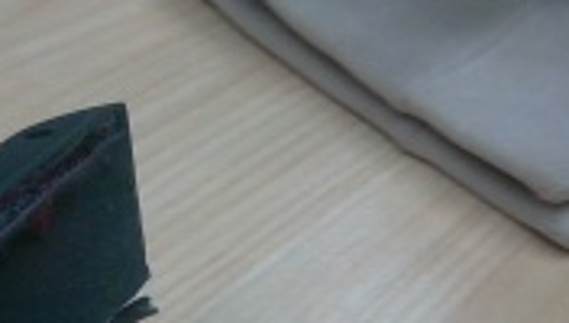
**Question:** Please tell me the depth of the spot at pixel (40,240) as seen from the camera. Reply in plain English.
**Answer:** The distance from the camera to the spot at pixel (40,240) comes out to 7.5 centimeters.

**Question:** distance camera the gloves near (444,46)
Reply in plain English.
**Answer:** Seen from the camera, the gloves near (444,46) lie at a depth of 22.4 centimeters.

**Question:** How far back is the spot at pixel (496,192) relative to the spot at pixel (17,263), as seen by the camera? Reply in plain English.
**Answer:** The spot at pixel (496,192) is more remote from the camera than the spot at pixel (17,263) by 11.5 centimeters.

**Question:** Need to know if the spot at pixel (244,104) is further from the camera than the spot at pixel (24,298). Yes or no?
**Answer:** Yes

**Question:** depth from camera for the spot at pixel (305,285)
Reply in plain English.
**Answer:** The z-distance from the camera to the spot at pixel (305,285) is 17.1 centimeters.

